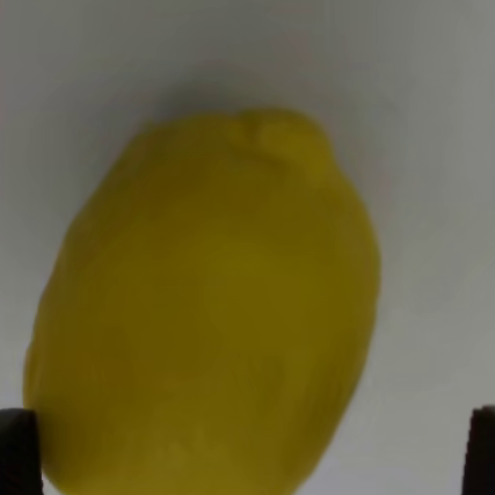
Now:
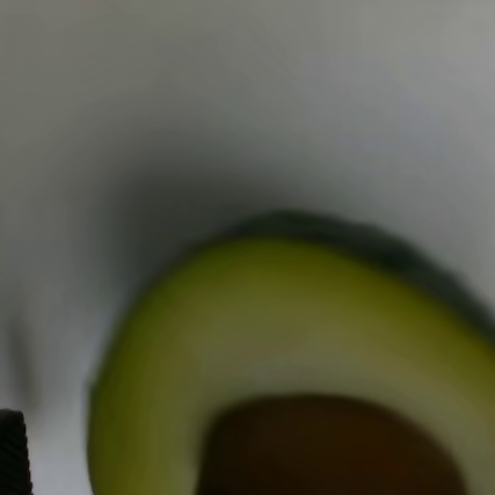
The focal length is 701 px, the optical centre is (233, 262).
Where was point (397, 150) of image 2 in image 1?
out of view
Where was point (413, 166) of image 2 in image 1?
out of view
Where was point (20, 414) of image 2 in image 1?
on the gripper
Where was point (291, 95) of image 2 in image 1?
out of view
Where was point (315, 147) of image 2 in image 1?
out of view
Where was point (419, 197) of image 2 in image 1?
out of view
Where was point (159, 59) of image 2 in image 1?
out of view
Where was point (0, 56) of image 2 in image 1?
out of view
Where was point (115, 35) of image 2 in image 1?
out of view
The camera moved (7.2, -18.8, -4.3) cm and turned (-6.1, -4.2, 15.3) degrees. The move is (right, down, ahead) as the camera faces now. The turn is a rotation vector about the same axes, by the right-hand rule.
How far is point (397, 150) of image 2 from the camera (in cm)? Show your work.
Same point in image 1: out of view, so can't triangulate
Estimated depth ≈ 10.7 cm
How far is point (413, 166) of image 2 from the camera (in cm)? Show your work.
Same point in image 1: out of view, so can't triangulate
Estimated depth ≈ 10.8 cm
